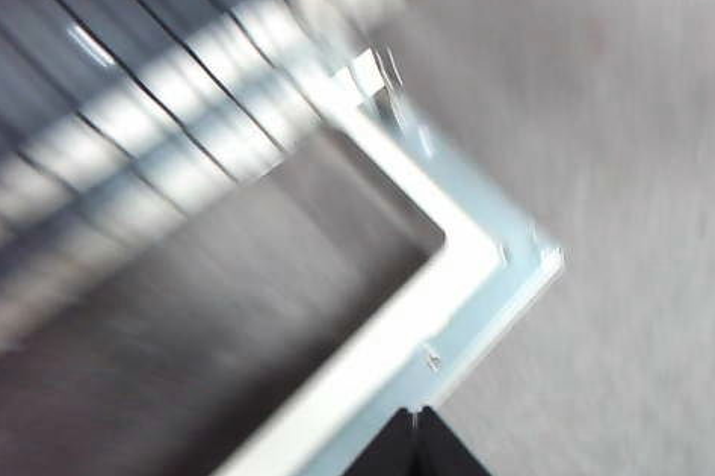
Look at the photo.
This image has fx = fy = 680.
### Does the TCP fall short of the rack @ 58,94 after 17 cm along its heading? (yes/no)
Yes.

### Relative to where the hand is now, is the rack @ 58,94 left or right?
The answer is left.

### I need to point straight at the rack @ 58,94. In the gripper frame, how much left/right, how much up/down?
Shift 16.5 cm to the left and 3.2 cm up.

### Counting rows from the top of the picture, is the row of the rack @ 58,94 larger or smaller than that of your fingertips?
The row number is smaller for the rack @ 58,94.

